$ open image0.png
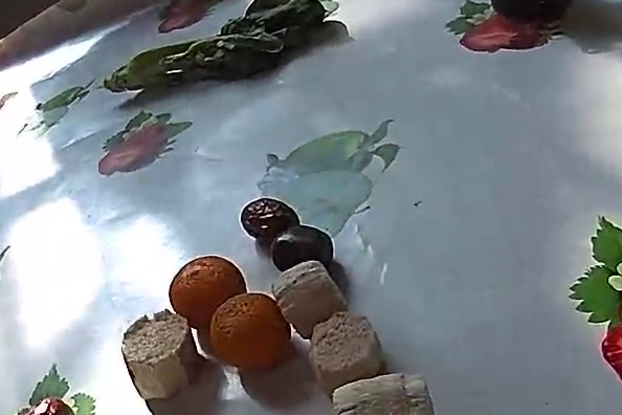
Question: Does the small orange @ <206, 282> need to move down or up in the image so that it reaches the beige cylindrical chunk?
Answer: down

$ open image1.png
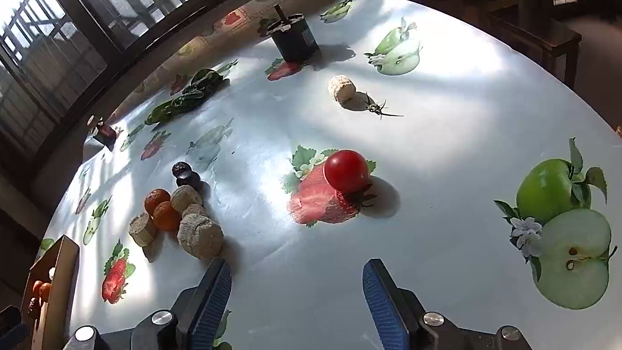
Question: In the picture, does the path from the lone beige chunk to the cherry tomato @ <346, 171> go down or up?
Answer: down

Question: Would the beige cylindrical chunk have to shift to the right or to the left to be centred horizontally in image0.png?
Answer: right

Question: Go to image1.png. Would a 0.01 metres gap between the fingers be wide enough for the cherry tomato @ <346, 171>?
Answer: nope

